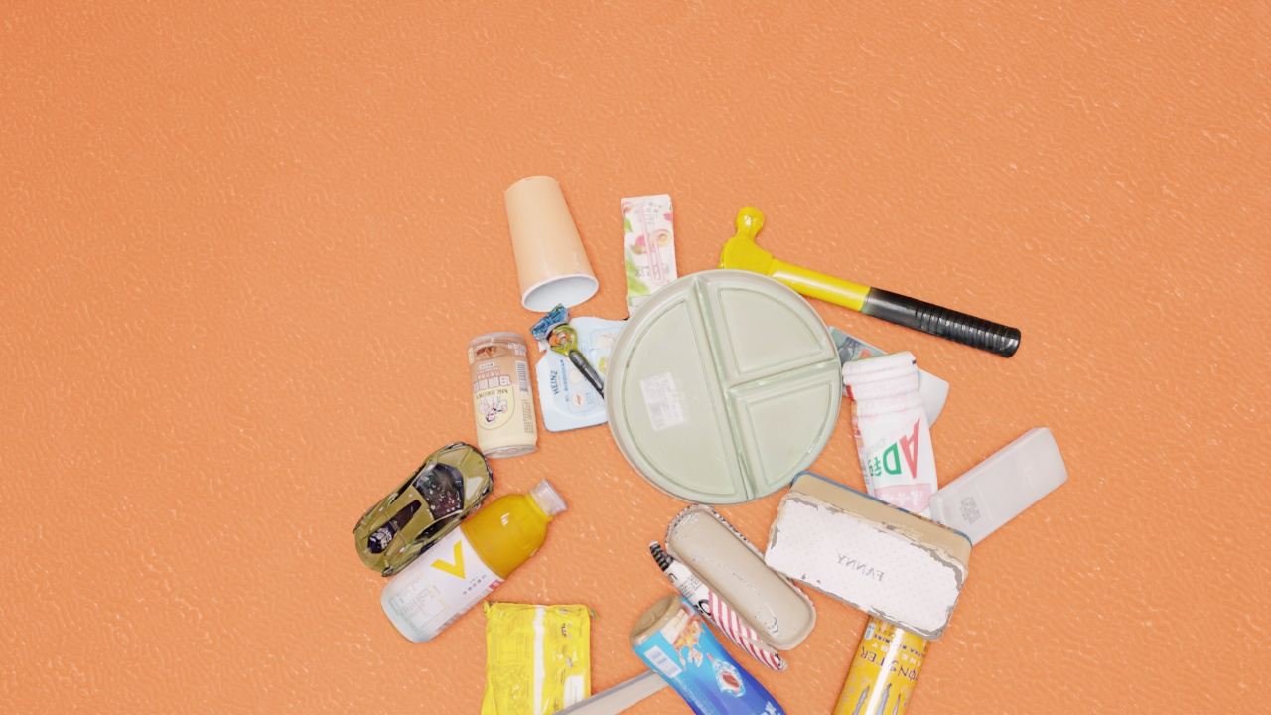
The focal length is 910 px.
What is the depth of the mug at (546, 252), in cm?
92.2
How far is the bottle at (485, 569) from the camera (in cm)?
85.6
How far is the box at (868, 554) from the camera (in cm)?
81.5
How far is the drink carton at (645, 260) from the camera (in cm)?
90.8
